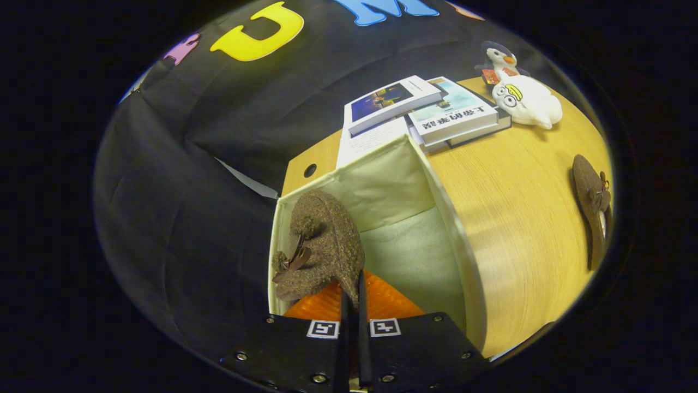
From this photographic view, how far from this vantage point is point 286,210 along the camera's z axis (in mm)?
229

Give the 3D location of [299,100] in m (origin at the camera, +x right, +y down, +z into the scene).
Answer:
(-0.200, -0.433, 0.534)

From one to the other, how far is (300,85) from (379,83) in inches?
11.08

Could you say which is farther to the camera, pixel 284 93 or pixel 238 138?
pixel 238 138

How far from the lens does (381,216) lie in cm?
27.6

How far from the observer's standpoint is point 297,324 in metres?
0.061

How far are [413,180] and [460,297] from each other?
0.198 metres

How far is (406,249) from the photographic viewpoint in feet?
0.875

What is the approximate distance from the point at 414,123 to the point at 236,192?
2.646ft

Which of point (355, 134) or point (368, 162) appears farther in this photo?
point (355, 134)

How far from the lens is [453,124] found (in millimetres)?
245

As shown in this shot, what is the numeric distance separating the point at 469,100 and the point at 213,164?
993 mm

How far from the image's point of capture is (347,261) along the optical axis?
0.381 feet

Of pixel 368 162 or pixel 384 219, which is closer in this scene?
pixel 368 162

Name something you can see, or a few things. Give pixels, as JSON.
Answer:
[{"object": "open storage box", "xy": [452, 229]}, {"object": "desk", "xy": [518, 218]}]

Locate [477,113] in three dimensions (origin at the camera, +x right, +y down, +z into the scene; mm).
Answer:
(221, -184, 223)

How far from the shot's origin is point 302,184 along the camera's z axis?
1.894 ft

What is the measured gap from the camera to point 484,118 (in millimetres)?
218
